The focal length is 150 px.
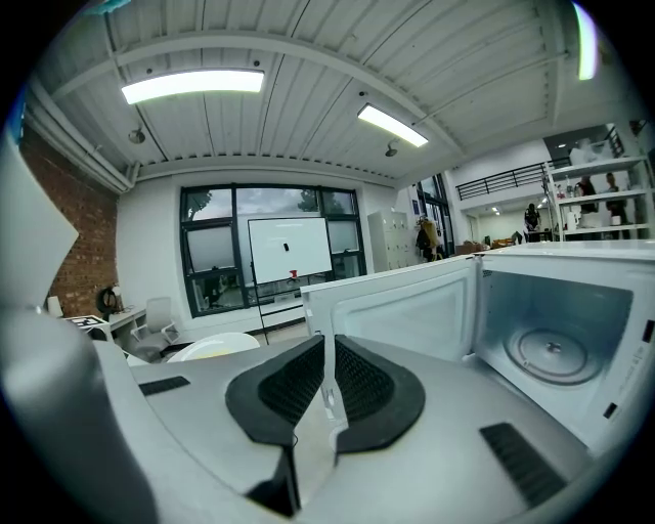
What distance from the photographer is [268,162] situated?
7.420 ft

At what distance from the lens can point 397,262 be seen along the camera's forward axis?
3.016m

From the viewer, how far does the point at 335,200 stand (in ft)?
10.882

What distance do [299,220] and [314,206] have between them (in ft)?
3.380

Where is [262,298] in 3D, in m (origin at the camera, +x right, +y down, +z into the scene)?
(-1.196, 0.686, 2.566)

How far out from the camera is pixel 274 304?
2.492 meters

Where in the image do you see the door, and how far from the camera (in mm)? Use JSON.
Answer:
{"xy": [393, 306], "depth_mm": 230}

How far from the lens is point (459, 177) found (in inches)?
180.72

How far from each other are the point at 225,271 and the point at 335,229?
227.2 cm

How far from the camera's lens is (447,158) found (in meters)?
2.360

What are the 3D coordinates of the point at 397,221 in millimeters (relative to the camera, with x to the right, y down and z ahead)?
(1441, -814, 3084)

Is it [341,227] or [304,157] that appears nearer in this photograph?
[304,157]

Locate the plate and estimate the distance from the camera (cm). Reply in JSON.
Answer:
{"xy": [215, 347], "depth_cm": 16.5}

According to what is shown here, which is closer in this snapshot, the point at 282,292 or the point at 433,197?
the point at 282,292

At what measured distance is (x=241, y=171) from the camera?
211.3 centimetres

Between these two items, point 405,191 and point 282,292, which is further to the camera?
point 405,191

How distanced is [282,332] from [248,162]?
279.5cm

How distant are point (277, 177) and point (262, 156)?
0.472 metres

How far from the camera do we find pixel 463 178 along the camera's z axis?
14.620 feet
